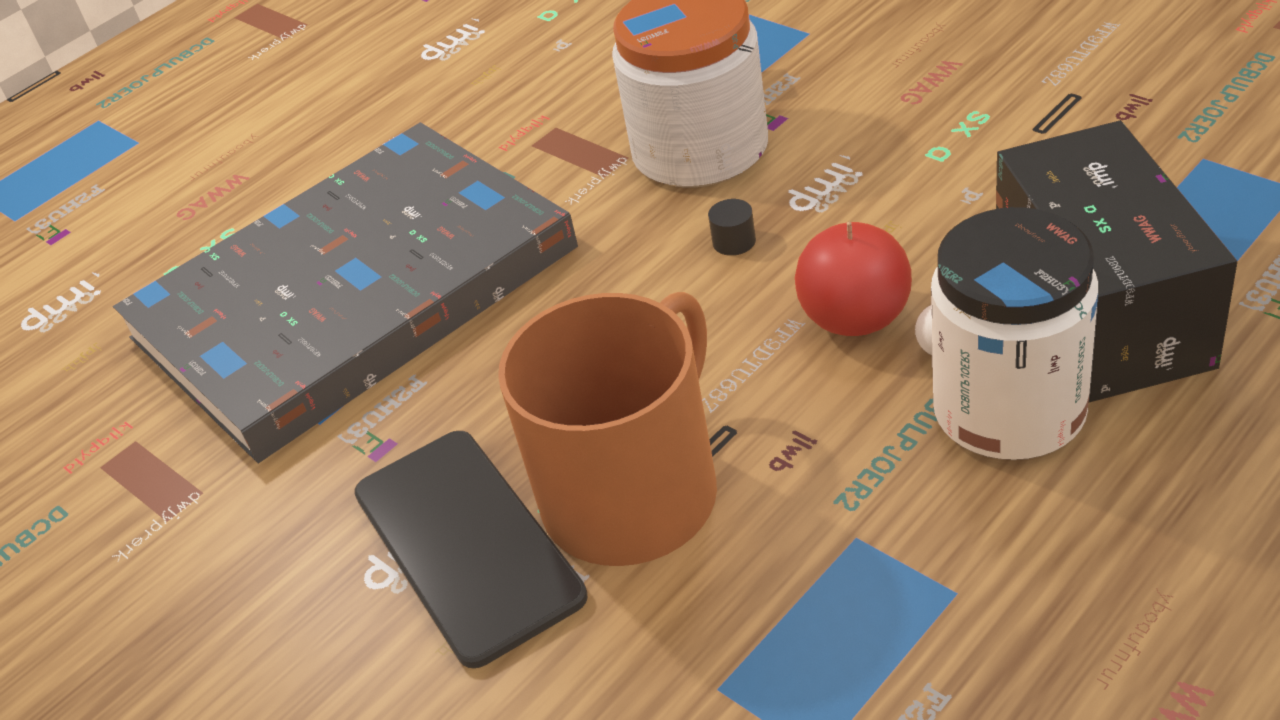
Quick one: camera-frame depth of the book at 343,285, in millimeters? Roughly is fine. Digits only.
848
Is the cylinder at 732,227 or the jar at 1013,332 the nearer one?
jar
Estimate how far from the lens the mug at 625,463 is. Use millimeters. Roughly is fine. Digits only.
650
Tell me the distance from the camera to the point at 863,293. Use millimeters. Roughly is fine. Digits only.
749
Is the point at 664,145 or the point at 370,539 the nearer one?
point at 370,539
